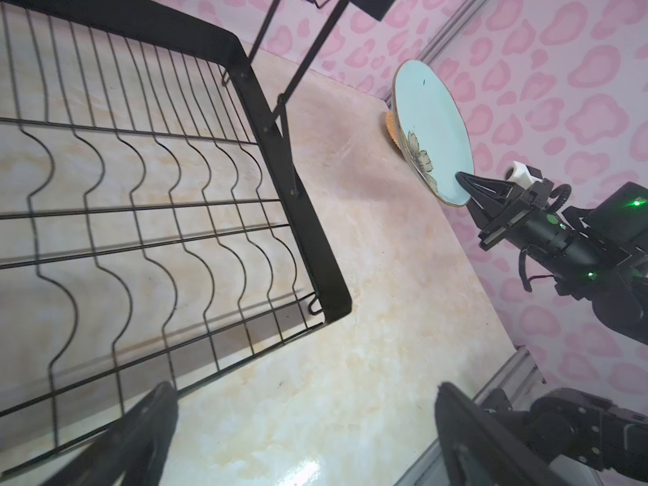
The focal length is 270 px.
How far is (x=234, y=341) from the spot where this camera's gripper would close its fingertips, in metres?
0.20

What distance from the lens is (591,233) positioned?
1.207 ft

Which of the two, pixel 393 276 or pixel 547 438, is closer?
pixel 547 438

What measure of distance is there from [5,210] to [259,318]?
0.23 meters

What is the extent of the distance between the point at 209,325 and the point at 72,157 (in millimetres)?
201

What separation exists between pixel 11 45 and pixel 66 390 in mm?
325

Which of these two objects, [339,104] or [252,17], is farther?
[339,104]

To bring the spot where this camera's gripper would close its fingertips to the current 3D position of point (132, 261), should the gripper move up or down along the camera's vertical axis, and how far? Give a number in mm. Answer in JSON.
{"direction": "up", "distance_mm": 34}

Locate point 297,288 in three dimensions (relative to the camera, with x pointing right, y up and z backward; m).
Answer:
(-0.036, -0.055, -0.345)

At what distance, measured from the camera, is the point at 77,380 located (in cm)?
18.9

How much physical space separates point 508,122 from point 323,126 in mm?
460

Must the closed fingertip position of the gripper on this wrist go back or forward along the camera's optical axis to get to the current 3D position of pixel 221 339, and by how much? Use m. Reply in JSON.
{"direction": "forward", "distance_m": 0.170}

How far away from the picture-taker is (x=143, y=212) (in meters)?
0.26

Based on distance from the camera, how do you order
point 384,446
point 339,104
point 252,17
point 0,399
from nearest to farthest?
point 0,399, point 384,446, point 252,17, point 339,104

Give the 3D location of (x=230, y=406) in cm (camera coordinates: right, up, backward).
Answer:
(-8.8, -14.2, -24.7)

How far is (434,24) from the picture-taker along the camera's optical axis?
72.0 cm

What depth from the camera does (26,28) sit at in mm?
268

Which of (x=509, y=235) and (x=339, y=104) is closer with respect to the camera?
(x=509, y=235)

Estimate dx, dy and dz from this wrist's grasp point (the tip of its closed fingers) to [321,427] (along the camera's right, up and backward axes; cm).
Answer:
(0.5, -13.5, -19.9)

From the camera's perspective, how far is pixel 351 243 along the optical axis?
1.497ft

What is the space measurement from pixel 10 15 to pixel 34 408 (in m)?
0.37

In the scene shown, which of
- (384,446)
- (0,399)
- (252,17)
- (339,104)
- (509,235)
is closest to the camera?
(0,399)

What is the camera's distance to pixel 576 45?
1.960 feet

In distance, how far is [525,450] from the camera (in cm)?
6.8

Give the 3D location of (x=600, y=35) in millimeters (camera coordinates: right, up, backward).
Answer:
(534, 378, -573)

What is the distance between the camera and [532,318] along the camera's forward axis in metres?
0.68

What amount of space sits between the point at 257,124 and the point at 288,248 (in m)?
0.17
